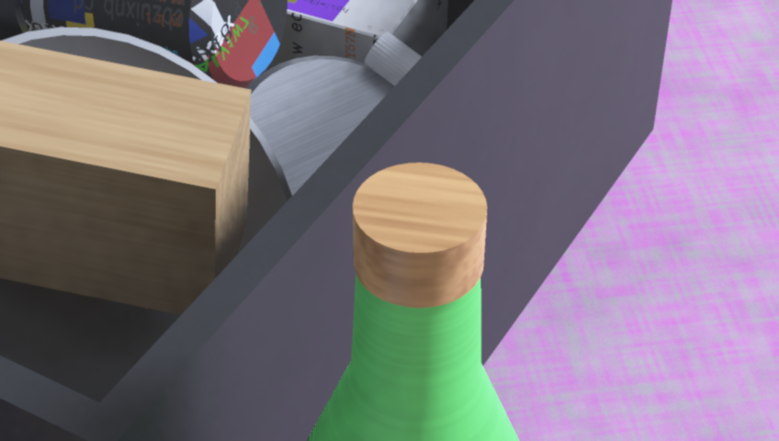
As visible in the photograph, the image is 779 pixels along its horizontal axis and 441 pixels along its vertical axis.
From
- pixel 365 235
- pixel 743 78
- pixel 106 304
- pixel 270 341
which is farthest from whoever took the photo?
pixel 743 78

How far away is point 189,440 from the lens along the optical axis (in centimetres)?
42.9

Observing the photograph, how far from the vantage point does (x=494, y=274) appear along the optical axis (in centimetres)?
61.3

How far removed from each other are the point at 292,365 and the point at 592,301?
0.228 m

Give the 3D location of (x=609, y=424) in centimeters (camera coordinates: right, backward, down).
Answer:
(8.4, -62.3, 7.8)

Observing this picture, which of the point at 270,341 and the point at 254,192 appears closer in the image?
the point at 270,341

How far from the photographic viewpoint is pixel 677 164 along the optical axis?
73.5cm

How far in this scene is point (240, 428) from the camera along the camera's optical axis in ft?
1.494

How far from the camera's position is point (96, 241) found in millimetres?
517

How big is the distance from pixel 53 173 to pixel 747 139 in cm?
36.7

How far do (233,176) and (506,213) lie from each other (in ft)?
0.410

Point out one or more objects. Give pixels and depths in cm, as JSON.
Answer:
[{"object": "cap", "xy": [391, 58], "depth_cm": 64.5}]

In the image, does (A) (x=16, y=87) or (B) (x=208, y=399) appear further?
(A) (x=16, y=87)

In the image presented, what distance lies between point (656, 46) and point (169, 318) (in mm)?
252

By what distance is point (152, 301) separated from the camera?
0.535 m

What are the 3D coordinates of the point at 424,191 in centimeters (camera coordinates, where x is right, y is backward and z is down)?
(0.8, -36.9, -0.7)

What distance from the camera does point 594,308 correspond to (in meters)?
0.669

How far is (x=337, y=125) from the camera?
0.643 meters
